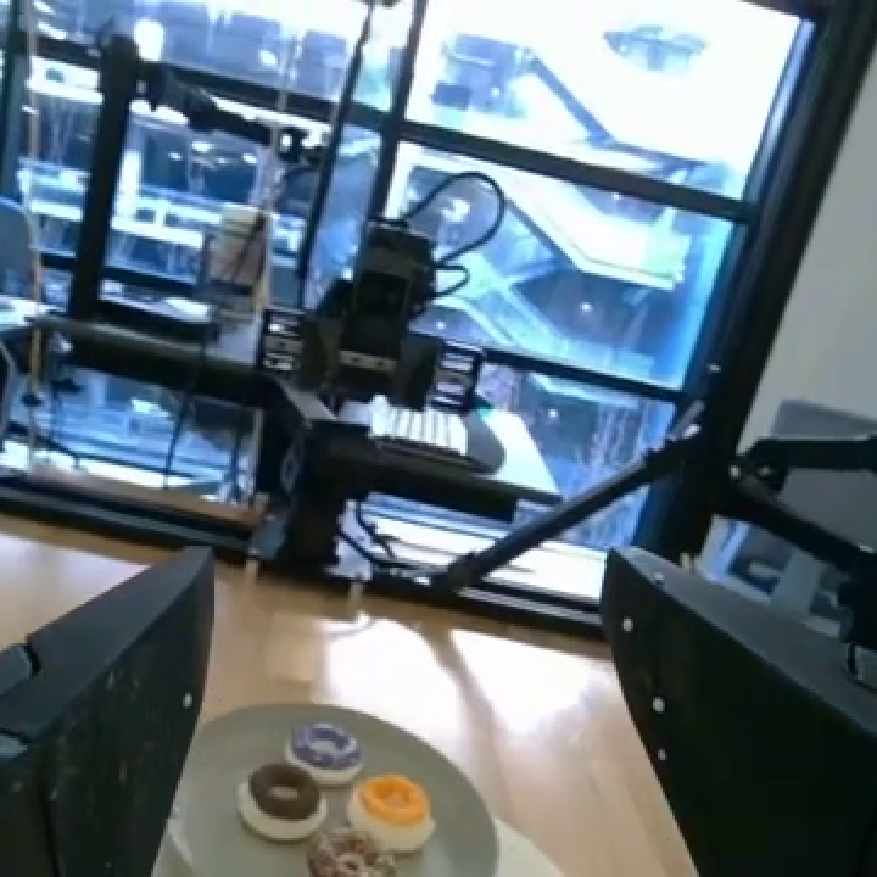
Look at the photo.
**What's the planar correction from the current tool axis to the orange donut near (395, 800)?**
right 1.9 cm, down 30.7 cm

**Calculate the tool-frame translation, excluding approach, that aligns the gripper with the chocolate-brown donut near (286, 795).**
left 4.6 cm, down 29.1 cm

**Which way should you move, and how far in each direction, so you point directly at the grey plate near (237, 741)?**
left 7.9 cm, down 28.8 cm

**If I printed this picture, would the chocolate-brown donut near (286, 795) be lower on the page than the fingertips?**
yes

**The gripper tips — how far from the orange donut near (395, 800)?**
41.5 cm

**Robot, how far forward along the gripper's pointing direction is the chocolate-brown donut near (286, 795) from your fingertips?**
26.5 cm

